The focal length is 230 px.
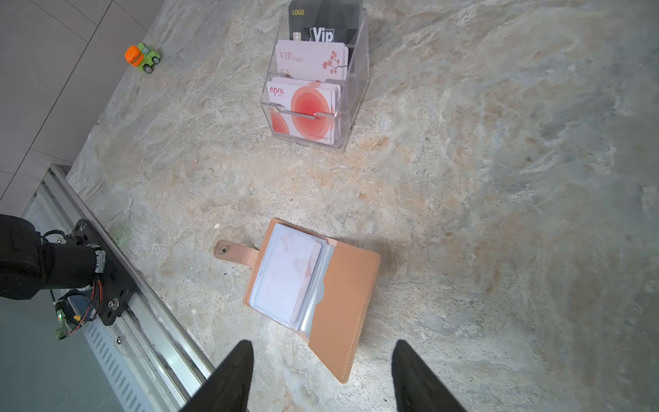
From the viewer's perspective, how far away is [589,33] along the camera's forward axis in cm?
21.9

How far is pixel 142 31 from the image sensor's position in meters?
0.544

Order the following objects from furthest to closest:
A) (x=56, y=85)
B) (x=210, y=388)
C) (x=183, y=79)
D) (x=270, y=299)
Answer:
(x=56, y=85) → (x=183, y=79) → (x=270, y=299) → (x=210, y=388)

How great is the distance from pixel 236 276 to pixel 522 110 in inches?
14.14

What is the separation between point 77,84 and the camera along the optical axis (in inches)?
20.03

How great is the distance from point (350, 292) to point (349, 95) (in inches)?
7.74

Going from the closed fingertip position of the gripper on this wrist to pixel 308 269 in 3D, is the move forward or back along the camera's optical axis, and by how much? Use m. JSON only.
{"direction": "forward", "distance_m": 0.165}

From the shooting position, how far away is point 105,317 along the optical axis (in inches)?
14.06

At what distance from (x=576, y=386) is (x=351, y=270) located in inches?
7.45

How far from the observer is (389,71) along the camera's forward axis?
28.2cm

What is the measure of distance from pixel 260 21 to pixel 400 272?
1.380 feet

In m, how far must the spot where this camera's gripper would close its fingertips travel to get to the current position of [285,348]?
0.192

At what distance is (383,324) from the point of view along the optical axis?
9.15 inches

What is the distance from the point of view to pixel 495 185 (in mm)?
222

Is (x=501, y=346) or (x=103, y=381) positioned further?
(x=103, y=381)

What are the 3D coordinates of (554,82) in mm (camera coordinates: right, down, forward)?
(225, -121, 221)

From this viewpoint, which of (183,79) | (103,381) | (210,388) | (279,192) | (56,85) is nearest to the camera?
(210,388)

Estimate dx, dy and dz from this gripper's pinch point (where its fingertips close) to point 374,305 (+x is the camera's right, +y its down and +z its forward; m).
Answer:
(0.057, 0.033, 0.143)

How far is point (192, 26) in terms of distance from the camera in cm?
44.7

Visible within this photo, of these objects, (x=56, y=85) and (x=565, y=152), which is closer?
(x=565, y=152)

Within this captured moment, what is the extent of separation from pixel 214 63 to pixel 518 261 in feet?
1.657

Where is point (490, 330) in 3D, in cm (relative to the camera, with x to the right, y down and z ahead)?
(15.0, 9.1, 20.2)

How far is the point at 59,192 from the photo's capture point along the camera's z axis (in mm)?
496

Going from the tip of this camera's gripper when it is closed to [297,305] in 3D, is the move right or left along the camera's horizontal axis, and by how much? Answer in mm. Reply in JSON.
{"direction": "left", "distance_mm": 25}

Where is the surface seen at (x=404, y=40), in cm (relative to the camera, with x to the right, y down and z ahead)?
(10.4, -20.4, 28.3)

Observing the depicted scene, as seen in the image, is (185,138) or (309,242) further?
(185,138)

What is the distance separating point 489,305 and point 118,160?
620 mm
